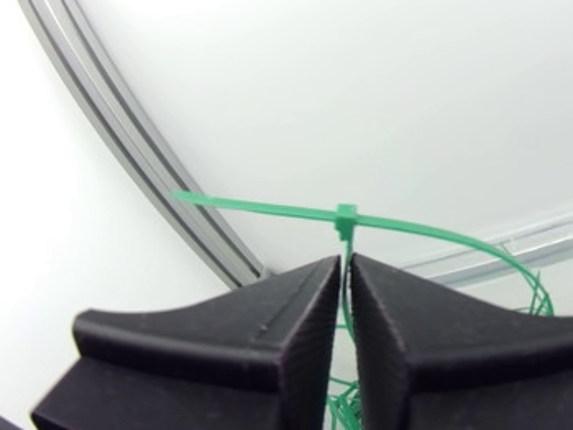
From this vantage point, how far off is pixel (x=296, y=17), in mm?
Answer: It's roughly 277 millimeters from the lens.
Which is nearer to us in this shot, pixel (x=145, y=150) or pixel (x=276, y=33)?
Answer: Pixel (x=276, y=33), by the look of it.
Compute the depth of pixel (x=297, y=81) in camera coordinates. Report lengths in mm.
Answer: It's about 319 millimeters away.
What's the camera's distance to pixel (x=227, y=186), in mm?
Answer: Its depth is about 428 millimeters.
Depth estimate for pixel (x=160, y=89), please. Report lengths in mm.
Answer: It's roughly 357 millimeters from the lens.
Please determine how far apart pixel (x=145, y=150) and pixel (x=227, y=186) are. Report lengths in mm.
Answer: ~106 millimeters
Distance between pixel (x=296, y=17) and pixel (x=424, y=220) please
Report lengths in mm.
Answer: Straight line: 259 millimeters.
